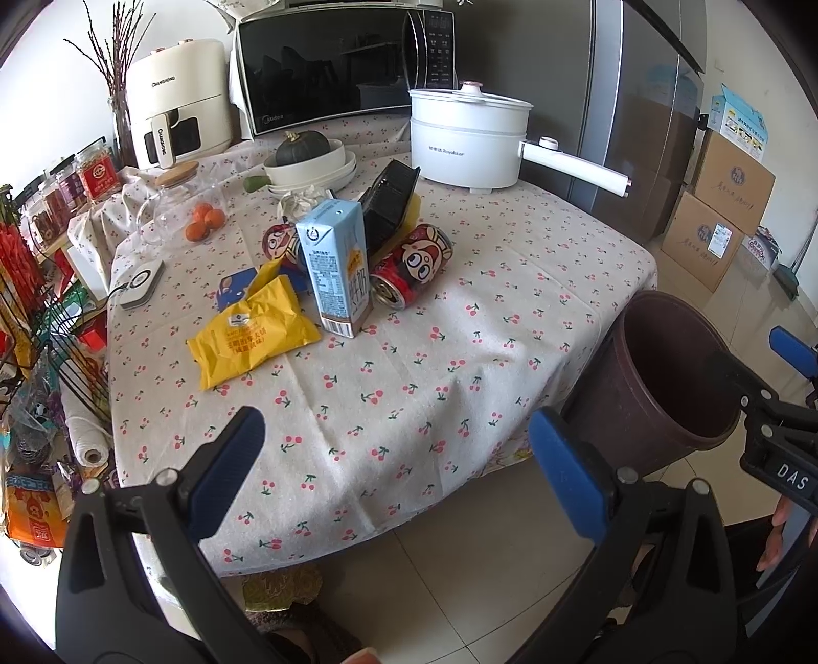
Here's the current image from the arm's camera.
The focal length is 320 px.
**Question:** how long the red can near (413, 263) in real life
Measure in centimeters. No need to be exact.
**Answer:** 10 cm

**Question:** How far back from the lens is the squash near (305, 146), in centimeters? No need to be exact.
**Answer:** 47 cm

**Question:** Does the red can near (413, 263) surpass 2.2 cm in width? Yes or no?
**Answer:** yes

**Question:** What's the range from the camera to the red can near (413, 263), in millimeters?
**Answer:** 298 mm

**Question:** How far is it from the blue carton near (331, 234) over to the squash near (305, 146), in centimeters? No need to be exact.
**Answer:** 36 cm

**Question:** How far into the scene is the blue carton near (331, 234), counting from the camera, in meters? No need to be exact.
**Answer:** 0.22 m

